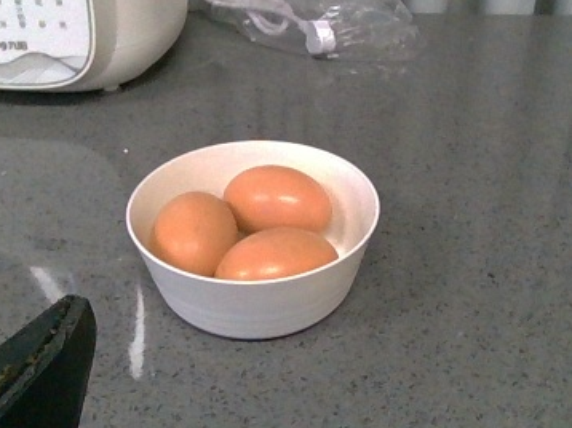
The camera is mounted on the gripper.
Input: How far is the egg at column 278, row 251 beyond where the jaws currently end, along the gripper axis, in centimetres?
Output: around 14.6 cm
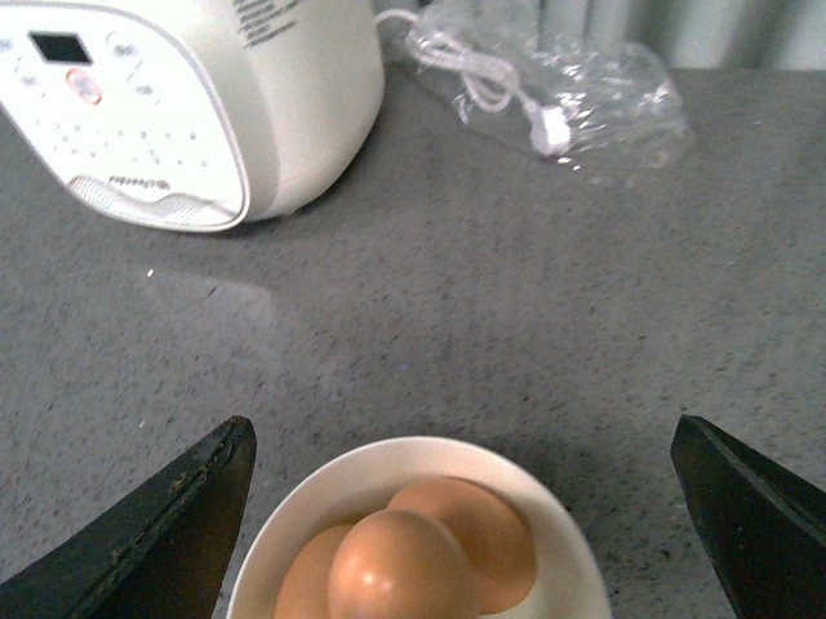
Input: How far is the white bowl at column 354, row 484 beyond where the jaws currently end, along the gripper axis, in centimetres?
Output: around 5.7 cm
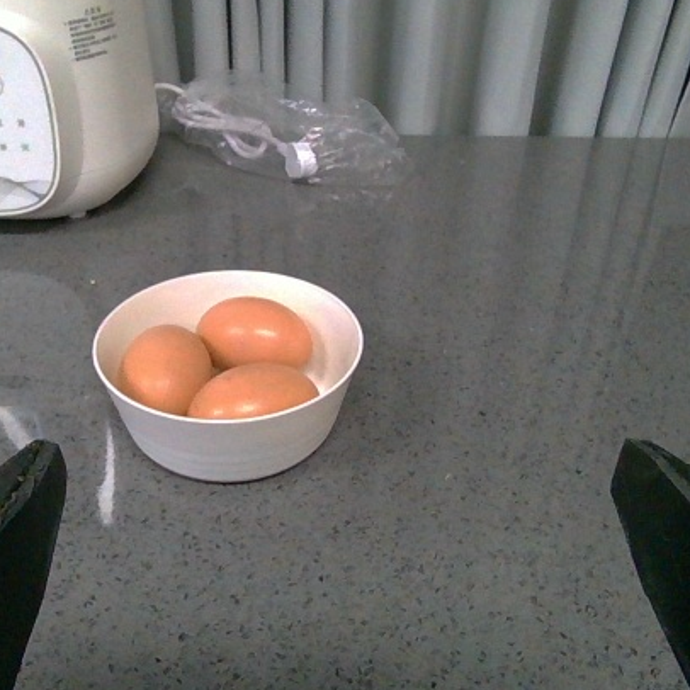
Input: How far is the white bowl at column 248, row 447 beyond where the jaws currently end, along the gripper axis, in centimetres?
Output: around 12.6 cm
